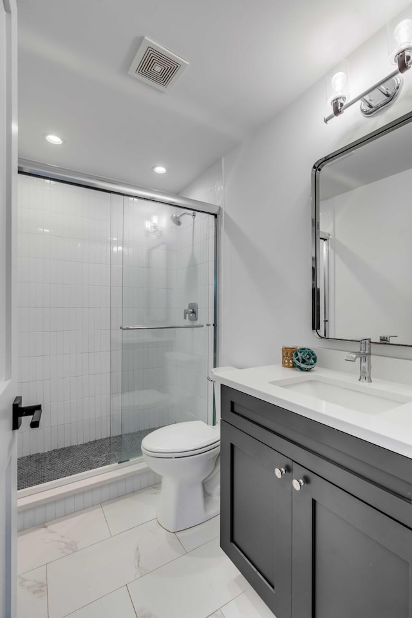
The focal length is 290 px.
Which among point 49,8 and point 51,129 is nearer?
point 49,8

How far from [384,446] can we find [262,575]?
2.44ft

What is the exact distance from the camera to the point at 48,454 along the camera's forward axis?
7.30 feet

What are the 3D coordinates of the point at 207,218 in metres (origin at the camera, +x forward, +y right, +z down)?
(2.18, 0.01, -0.69)

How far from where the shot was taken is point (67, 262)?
2.40m

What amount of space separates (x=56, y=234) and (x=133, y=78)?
55.2 inches

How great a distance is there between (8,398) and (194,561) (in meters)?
1.23

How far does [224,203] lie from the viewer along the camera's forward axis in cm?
211

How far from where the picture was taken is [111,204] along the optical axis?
220 cm

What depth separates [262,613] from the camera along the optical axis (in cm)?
111

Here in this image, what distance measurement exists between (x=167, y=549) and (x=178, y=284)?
152cm

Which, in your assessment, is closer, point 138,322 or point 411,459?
point 411,459

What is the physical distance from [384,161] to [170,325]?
1500 mm

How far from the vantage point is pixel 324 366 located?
1353 mm

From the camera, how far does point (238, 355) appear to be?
6.45ft

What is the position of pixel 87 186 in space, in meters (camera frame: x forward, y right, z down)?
(1.66, -0.69, -0.71)

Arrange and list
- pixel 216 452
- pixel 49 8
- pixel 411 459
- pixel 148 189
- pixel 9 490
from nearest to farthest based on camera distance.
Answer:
1. pixel 411 459
2. pixel 9 490
3. pixel 49 8
4. pixel 216 452
5. pixel 148 189

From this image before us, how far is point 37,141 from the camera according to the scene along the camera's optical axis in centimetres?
191

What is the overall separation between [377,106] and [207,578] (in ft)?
6.89

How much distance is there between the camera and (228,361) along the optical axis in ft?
6.84

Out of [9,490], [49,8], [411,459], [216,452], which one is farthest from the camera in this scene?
[216,452]

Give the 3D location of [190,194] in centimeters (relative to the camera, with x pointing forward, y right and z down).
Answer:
(256, -14, -102)

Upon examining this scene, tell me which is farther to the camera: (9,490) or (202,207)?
(202,207)
